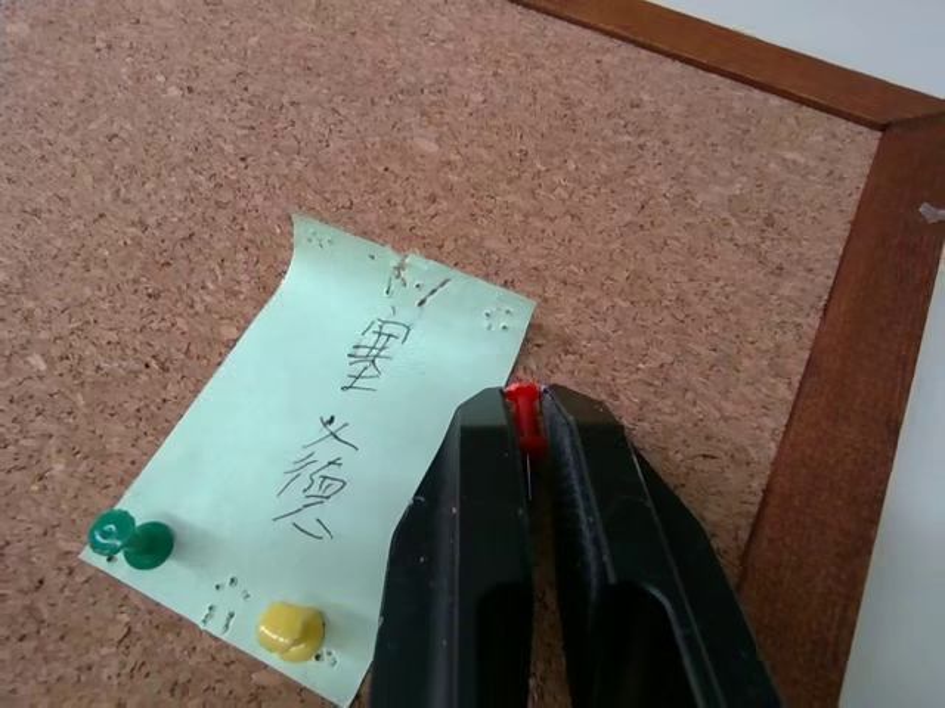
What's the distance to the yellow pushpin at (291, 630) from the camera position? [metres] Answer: 0.09 m or so.
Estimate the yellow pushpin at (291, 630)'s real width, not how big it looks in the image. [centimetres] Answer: Best guess: 1 cm.
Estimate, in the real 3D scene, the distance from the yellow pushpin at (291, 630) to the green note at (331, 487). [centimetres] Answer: Somewhere around 2 cm.
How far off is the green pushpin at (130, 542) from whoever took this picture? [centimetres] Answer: Roughly 9 cm.
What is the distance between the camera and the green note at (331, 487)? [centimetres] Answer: It's about 10 cm away.
